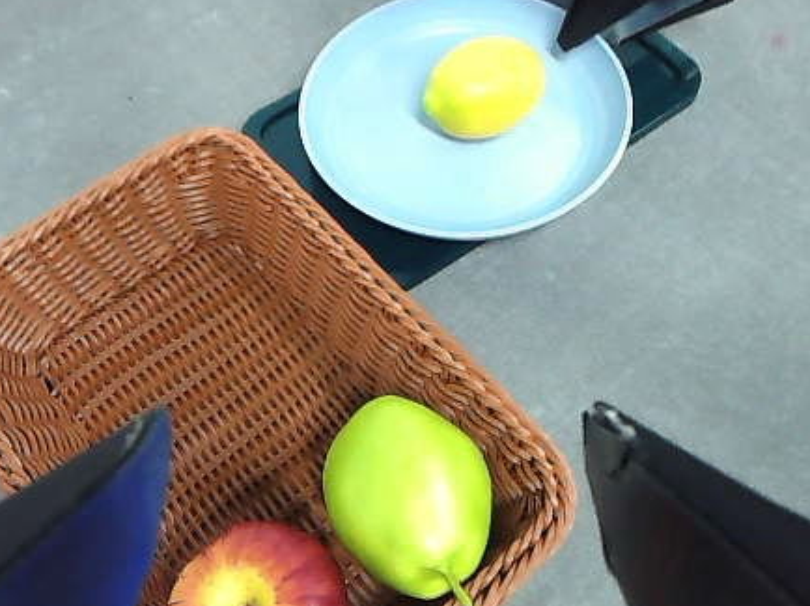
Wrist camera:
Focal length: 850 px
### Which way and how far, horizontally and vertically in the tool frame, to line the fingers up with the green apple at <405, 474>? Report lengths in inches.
right: 0.4 in; down: 5.1 in

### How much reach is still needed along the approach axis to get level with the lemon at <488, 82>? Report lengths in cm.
38.3 cm

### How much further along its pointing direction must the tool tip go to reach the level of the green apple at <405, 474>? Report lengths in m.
0.179 m

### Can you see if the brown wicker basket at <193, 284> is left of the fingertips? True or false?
true

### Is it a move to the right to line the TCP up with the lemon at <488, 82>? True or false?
true

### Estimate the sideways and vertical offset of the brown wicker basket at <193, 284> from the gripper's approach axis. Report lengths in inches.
left: 4.2 in; down: 4.3 in

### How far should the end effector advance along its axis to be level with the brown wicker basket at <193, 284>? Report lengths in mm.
336 mm

